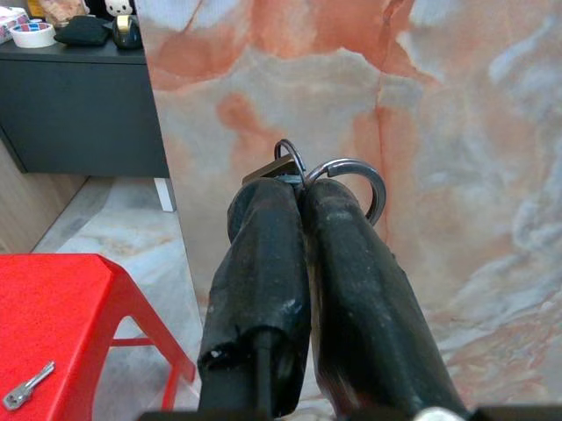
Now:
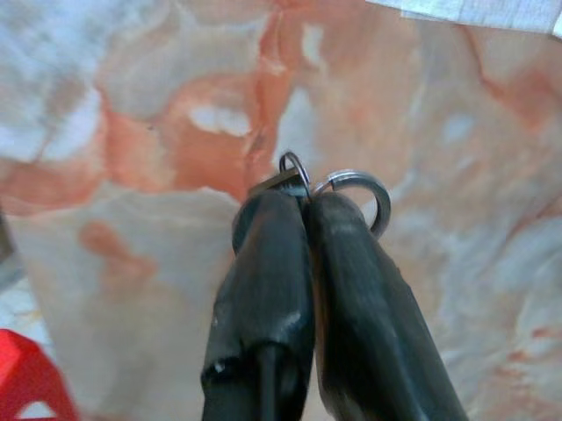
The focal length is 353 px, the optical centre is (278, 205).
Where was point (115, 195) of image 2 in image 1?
[256, 61]
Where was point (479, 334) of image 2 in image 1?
out of view
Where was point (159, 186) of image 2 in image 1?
[298, 49]
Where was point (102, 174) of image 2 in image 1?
[246, 39]
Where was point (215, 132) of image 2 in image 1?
out of view
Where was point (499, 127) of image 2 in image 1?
out of view
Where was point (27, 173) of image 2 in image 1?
[177, 42]
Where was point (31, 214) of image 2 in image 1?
[176, 87]
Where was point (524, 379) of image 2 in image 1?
out of view
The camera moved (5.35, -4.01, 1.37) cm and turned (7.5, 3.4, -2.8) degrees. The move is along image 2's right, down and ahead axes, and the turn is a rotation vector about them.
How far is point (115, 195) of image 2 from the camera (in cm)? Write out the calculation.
In image 1: (256, 61)
Lens distortion: small
Corrected for the turn = (256, 61) rotated by (-7.5, -3.4, 2.8) degrees = (242, 111)
Shift in x = 242 - 115 = 127 px
Pixels from centre = 242 - 278 = -36 px
Depth = (focal length * move right - pixels from centre * move ahead) / shift = (353 * 5.35 - (-36) * 1.37) / 127 = (1888.55 - (-49.32)) / 127 = 1937.87 / 127 = 15.3 cm
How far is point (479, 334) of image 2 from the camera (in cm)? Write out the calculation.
In image 1: out of view, so can't triangulate
Depth by eye ≈ 21.1 cm
